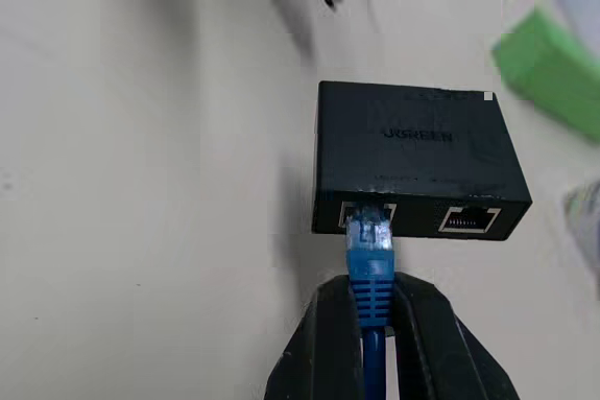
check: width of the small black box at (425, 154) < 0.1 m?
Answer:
Yes
